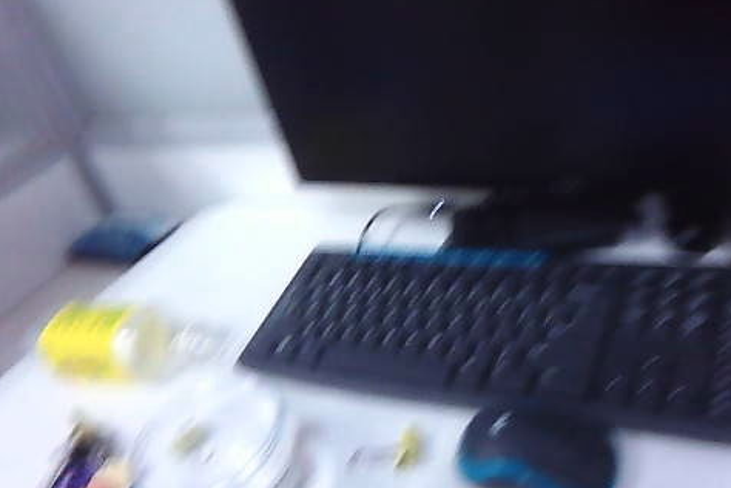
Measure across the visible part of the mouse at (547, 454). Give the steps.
True size: about 9.1 cm
Edges: (463, 433), (616, 472)
Size in the image = sqrt((616 - 463)^2 + (472 - 433)^2) = 158 px
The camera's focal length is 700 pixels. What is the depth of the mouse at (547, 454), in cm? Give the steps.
Depth = focal length * true size / size in the image = 700 * 9.1 / 158 = 40.3 cm
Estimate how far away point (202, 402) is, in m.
0.550
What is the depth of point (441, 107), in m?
0.532
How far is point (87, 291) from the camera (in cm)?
88.5
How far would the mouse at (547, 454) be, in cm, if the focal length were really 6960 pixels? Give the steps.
Depth = focal length * true size / size in the image = 6960 * 9.1 / 158 = 400.9 cm
